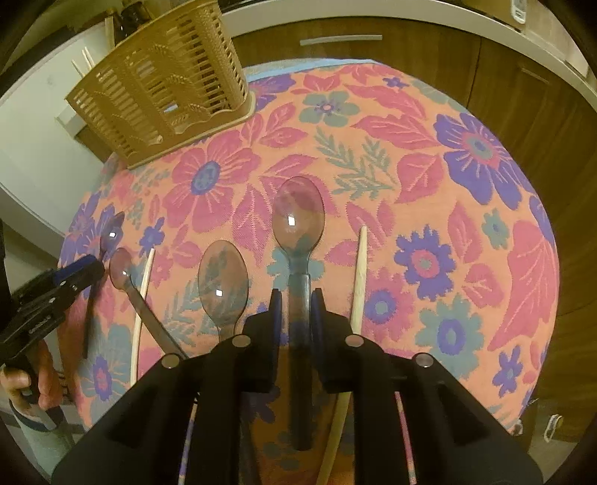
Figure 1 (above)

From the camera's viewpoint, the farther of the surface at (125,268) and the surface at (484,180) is the surface at (125,268).
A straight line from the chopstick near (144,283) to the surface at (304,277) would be 130 mm long.
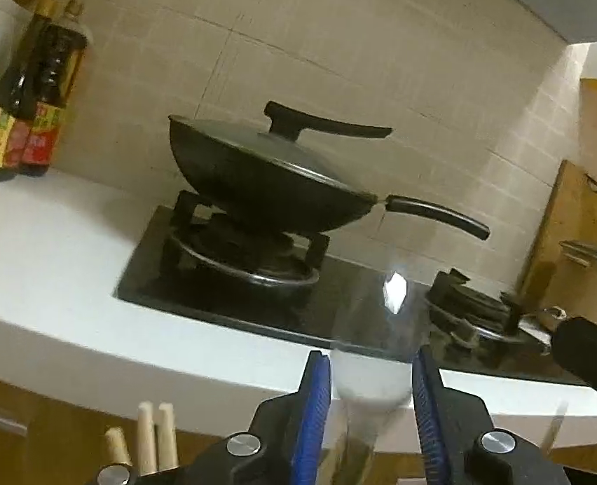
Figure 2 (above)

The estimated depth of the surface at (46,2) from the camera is 485 mm.
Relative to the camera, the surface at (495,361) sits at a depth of 516 mm.
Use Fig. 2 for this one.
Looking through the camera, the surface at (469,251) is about 1018 mm away.
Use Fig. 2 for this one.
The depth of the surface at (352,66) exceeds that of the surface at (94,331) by 562 mm.
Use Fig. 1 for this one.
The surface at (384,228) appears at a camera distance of 138 mm.
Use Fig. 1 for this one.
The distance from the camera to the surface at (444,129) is 163 mm.
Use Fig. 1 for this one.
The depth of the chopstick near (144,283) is 153 mm.
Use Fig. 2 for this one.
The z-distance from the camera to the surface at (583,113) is 999 mm.
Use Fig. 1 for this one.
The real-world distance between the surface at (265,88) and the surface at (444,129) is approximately 211 mm.
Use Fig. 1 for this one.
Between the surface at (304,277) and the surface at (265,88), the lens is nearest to the surface at (304,277).
